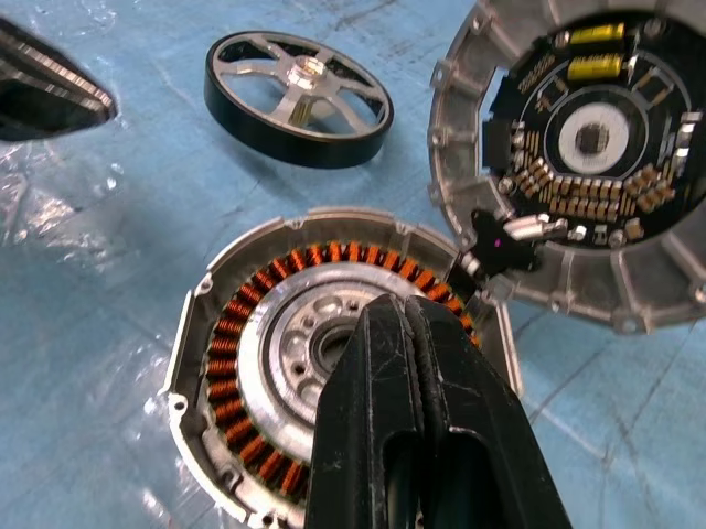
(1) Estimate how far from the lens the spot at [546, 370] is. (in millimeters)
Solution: 151 millimeters or so.
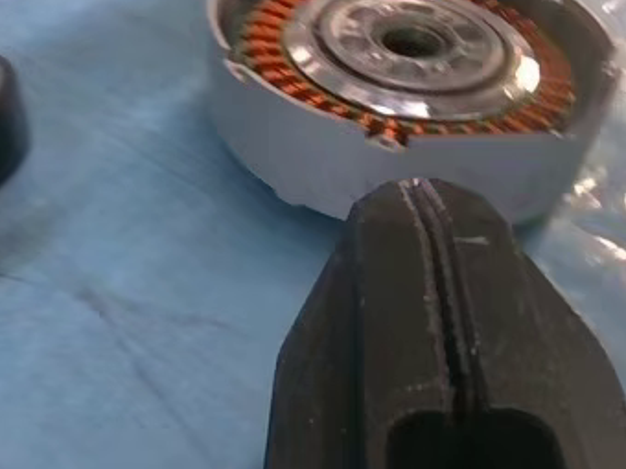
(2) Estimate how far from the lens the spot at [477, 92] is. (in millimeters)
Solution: 153 millimeters or so.
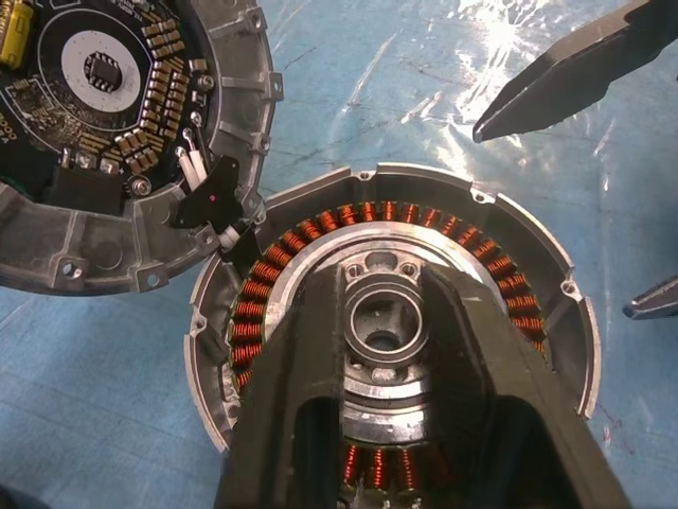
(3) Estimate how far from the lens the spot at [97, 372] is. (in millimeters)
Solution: 127 millimeters or so.
